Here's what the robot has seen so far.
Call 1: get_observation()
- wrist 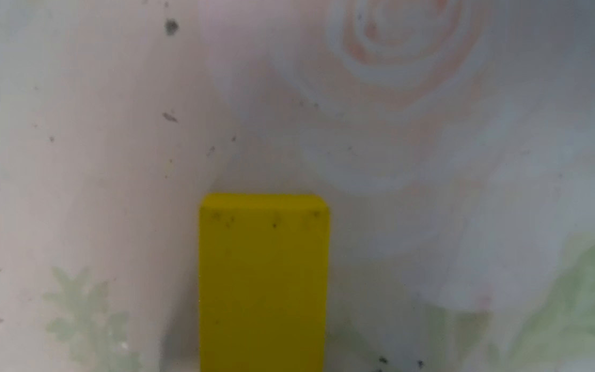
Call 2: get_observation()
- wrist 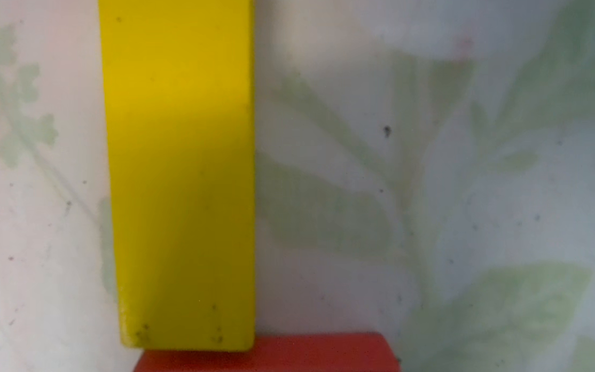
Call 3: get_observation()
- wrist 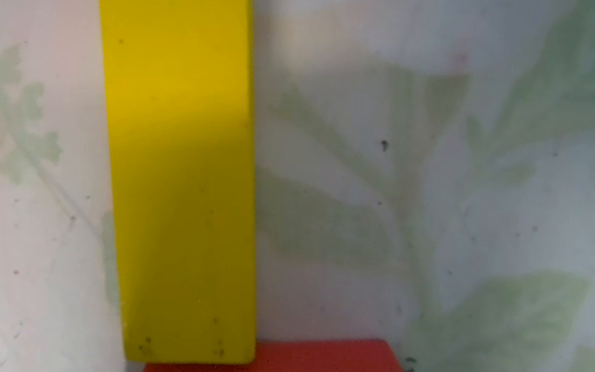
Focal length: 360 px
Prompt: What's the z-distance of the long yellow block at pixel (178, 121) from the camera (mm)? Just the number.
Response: 71

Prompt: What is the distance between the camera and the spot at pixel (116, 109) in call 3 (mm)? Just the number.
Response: 70

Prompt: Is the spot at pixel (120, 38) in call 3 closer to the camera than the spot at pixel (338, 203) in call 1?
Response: Yes.

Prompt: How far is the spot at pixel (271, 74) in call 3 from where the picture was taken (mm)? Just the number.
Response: 85

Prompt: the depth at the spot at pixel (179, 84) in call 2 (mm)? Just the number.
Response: 69

